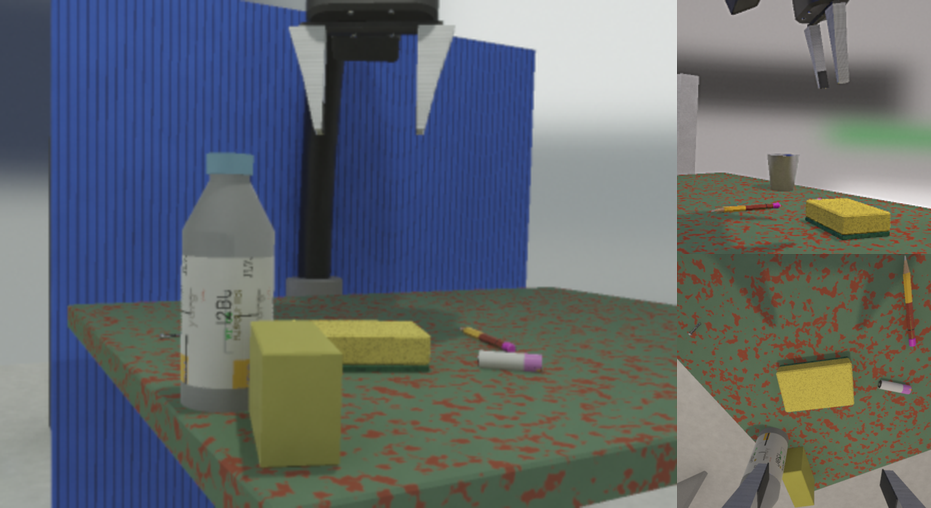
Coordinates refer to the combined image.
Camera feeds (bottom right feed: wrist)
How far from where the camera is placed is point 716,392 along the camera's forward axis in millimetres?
343

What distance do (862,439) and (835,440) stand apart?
53 mm

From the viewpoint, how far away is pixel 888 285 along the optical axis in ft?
0.827

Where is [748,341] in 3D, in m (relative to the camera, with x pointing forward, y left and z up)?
(0.298, 0.084, 0.060)

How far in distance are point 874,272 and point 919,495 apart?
7.448 ft

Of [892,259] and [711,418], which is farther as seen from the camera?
[711,418]

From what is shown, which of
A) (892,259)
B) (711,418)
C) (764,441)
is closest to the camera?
(892,259)

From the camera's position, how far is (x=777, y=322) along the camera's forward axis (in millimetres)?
283

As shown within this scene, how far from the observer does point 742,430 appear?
1.591 m

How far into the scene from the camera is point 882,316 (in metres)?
0.269

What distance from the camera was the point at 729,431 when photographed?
1.603m

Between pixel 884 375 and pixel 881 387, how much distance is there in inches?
0.85

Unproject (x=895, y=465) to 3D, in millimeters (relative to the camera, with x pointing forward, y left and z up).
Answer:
(1679, -808, -747)

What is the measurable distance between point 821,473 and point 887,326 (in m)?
0.325

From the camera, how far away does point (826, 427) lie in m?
0.364

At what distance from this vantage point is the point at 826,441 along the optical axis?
0.379 m

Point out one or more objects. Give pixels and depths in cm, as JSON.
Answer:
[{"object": "bolt", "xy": [694, 329], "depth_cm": 29.1}, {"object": "block", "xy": [799, 477], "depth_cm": 34.4}, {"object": "pencil", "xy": [908, 304], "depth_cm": 25.3}, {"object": "battery", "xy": [894, 387], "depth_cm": 30.2}, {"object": "sponge", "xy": [816, 384], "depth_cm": 29.0}, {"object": "bottle", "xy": [773, 454], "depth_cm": 31.6}]
